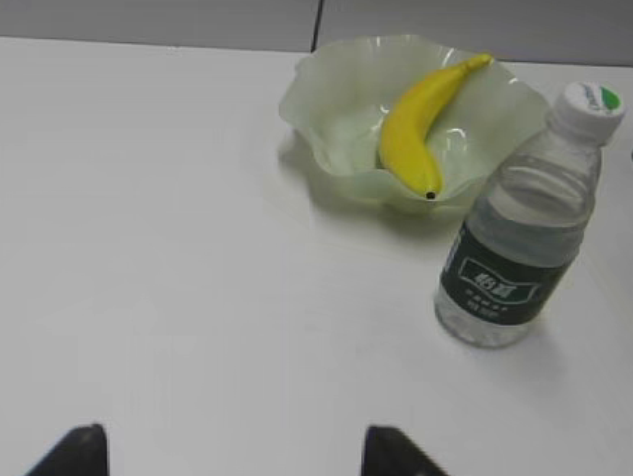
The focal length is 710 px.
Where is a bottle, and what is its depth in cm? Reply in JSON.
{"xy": [520, 236], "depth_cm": 39.2}
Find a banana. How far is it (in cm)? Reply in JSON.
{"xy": [405, 152], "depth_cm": 52.3}
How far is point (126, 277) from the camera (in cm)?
48.4
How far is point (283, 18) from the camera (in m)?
0.68
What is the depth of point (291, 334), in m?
0.46
